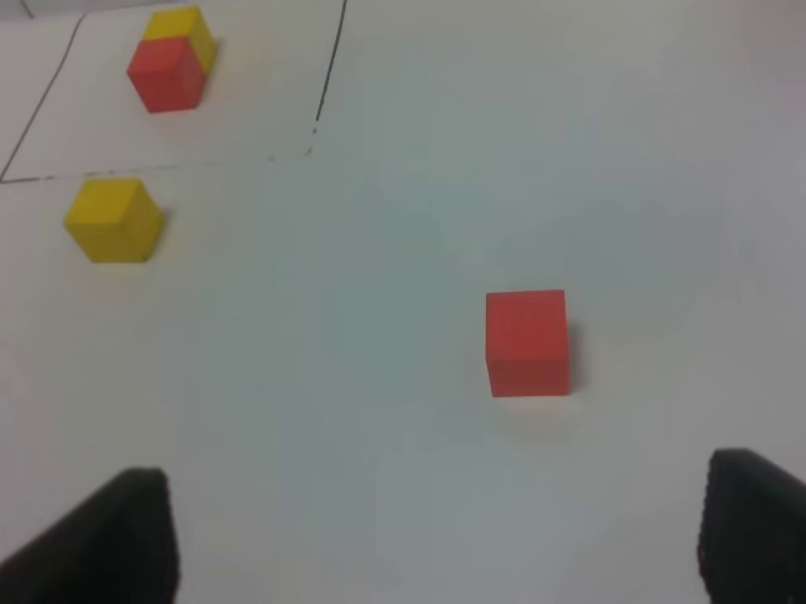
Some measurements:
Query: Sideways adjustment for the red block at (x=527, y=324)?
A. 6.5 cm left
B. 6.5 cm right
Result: B.
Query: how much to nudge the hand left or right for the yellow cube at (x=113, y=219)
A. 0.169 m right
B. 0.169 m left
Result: B.
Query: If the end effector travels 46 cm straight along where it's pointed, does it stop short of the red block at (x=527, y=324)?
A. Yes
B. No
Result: B.
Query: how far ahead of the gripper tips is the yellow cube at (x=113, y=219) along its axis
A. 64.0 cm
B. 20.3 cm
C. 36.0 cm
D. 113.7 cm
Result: C.
